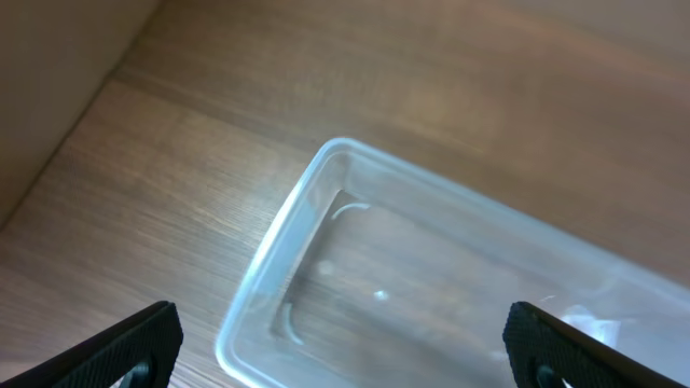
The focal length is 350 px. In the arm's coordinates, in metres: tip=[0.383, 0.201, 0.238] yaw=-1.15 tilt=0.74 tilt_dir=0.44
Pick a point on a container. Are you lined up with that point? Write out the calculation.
Container: at (396, 263)
Spot straight below the gripper: (348, 303)
Gap right in the picture ≈ 0.047 m
Gap up in the picture ≈ 0.038 m
Picture right, in the arm's axes = (cos(yaw), sin(yaw)) = (cos(-1.15), sin(-1.15)) = (0.408, -0.913)
Picture up, in the arm's axes = (-sin(yaw), cos(yaw)) = (0.913, 0.408)
Move = gap right · picture right + gap up · picture up = 0.047 · (0.408, -0.913) + 0.038 · (0.913, 0.408) = (0.054, -0.027) m
New position = tip + move = (0.383, 0.201) + (0.054, -0.027) = (0.437, 0.174) m
Length of the move = √(0.054² + (-0.027)²) = 0.060 m
Lined up (within 0.02 m)? 0.060 ≥ 0.02, so no
